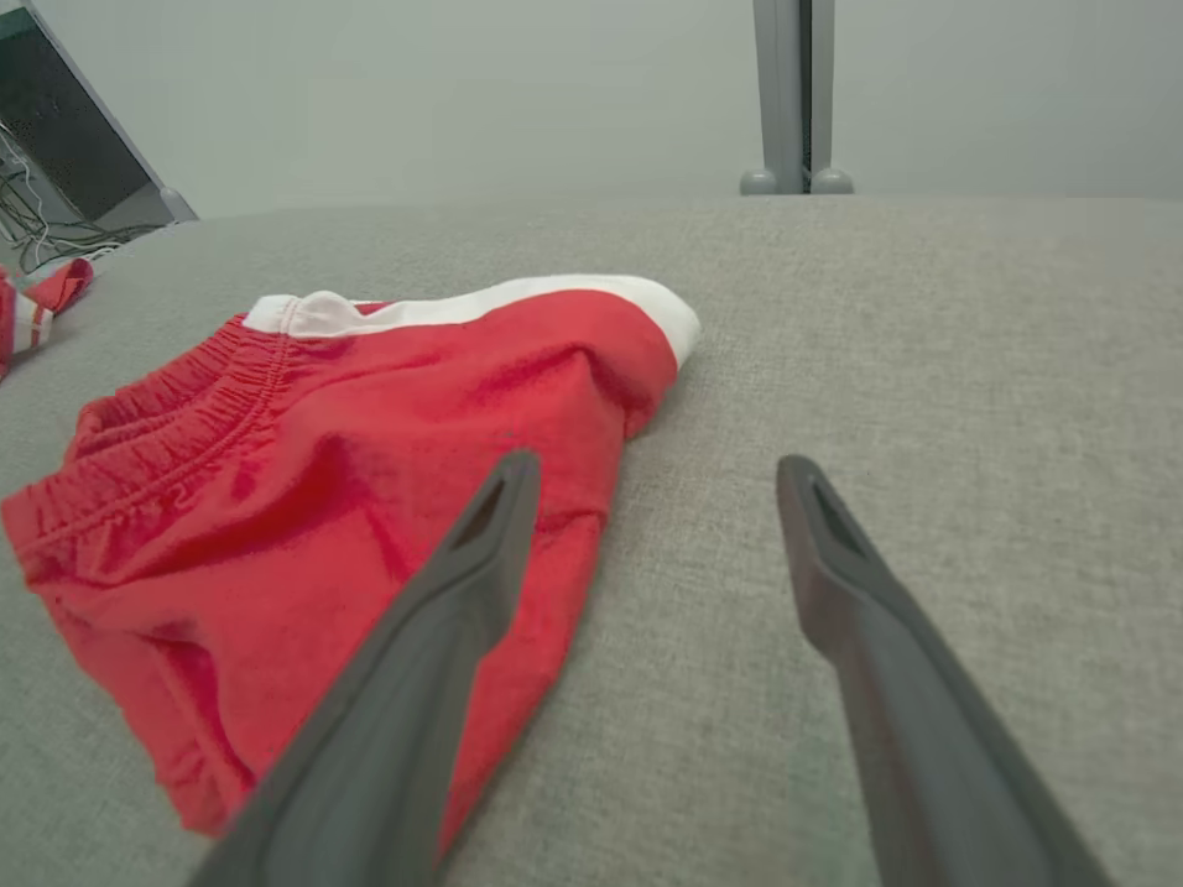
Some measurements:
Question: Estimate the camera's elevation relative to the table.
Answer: approx. 13.3 cm

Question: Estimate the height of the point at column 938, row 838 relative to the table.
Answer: approx. 6.2 cm

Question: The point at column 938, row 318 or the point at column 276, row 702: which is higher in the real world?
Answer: the point at column 276, row 702

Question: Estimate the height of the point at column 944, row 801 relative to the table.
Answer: approx. 6.2 cm

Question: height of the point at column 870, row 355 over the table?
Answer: approx. 0.0 cm

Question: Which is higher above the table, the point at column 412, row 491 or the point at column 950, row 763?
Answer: the point at column 950, row 763

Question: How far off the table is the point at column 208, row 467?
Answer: approx. 3.4 cm

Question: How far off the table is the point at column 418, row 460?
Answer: approx. 3.6 cm

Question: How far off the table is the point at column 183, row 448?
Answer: approx. 3.8 cm

